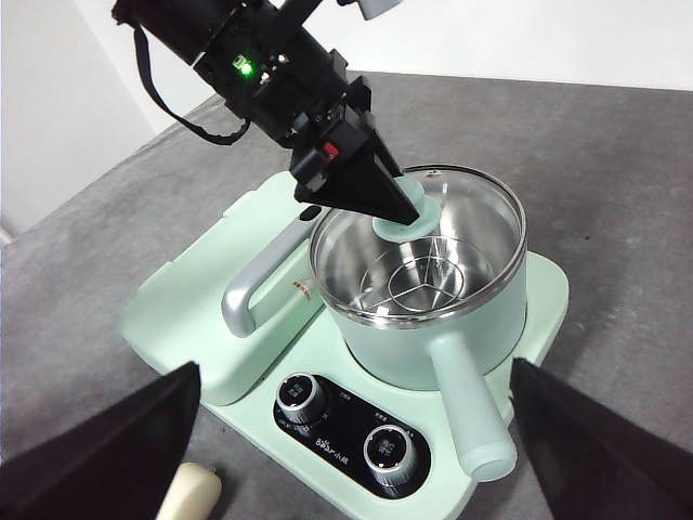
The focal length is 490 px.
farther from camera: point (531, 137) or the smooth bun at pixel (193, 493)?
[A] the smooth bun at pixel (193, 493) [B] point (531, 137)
B
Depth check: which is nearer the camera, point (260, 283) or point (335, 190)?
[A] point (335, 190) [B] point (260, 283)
A
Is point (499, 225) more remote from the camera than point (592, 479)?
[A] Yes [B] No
A
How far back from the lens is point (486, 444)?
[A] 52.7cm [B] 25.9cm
B
